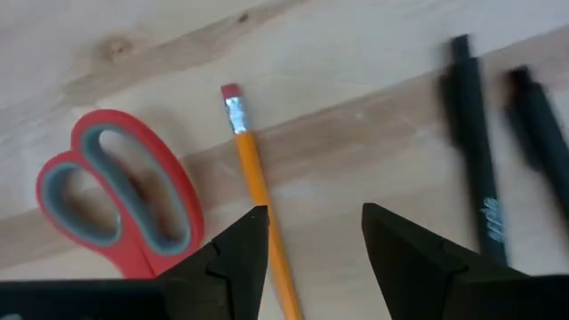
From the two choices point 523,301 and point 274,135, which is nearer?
point 523,301

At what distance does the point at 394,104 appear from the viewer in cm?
11.4

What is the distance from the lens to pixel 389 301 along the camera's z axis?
8.5cm

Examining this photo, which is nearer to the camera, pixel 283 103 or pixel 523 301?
pixel 523 301

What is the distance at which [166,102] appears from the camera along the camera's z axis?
0.121 m

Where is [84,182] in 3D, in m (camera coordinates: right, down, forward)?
(-0.093, 0.009, 0.131)

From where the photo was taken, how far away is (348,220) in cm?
12.6

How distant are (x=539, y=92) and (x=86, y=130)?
17.4cm

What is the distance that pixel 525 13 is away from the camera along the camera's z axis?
4.09 inches

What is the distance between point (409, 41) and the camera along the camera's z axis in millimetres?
109

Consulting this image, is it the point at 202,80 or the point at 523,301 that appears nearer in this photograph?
the point at 523,301

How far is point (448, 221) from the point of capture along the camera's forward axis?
0.403 ft

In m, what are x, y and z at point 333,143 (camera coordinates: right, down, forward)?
(0.019, -0.008, 0.119)

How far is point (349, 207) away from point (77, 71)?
0.424ft

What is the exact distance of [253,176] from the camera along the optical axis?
4.82 inches

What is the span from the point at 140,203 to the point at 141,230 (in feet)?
0.039

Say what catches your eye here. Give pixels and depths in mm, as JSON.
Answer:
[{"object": "orange pencil", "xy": [257, 181], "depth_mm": 123}]

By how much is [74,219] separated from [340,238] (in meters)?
0.123
